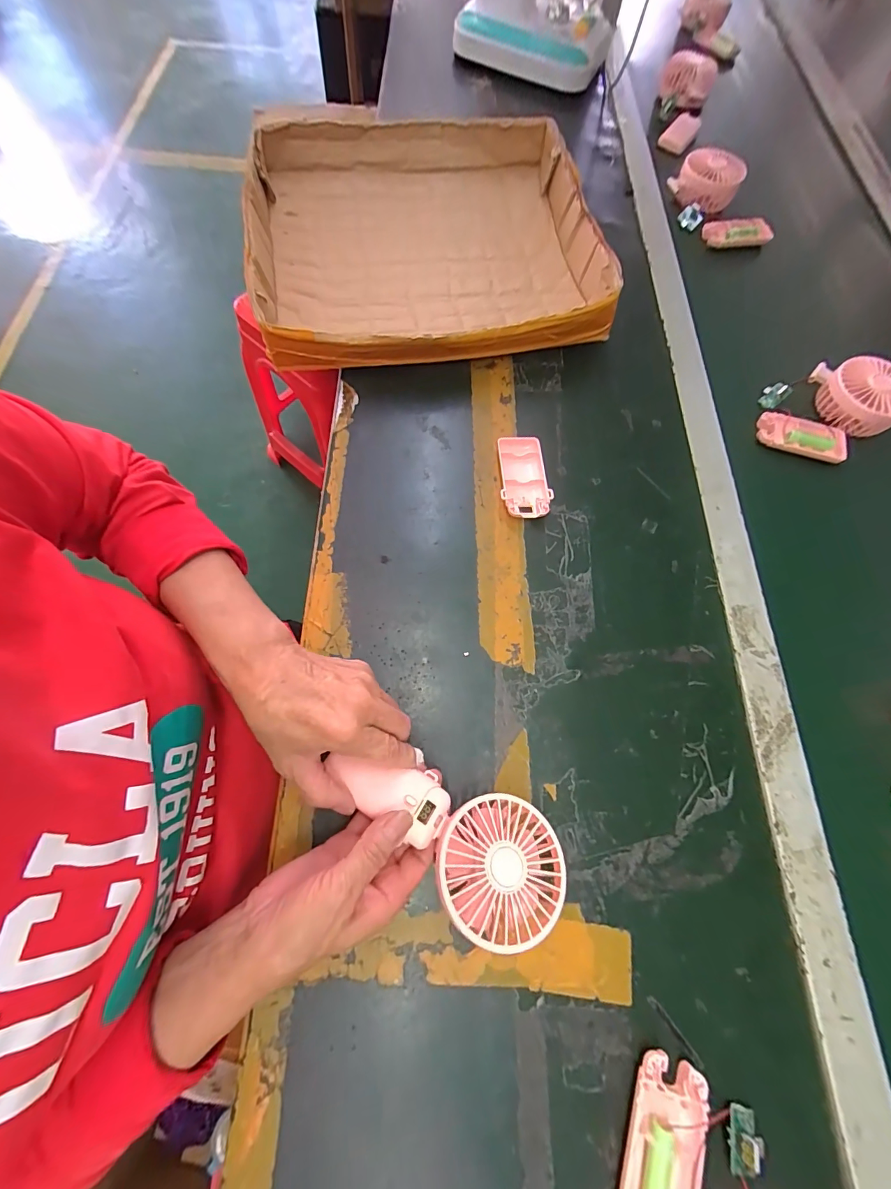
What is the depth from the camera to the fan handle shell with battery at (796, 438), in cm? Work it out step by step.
Opposite edges: (756, 425), (847, 449)
Real size across the line of sight: about 10.6 cm
Size in the image = sqrt((847 - 756)^2 + (449 - 425)^2) = 94 px
Focal length: about 410 px
Distance = focal length * real size / size in the image = 410 * 10.6 / 94 = 46.2 cm
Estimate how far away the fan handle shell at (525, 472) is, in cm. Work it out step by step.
Opposite edges: (522, 437), (529, 518)
Real size across the line of sight: about 8.6 cm
Size in the image = sqrt((529 - 522)^2 + (518 - 437)^2) = 81 px
Distance = focal length * real size / size in the image = 410 * 8.6 / 81 = 43.5 cm
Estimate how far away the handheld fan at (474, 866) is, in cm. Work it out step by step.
Opposite edges: (338, 755), (504, 955)
Real size across the line of sight: about 18.0 cm
Size in the image = sqrt((504 - 338)^2 + (955 - 755)^2) = 260 px
Distance = focal length * real size / size in the image = 410 * 18.0 / 260 = 28.4 cm
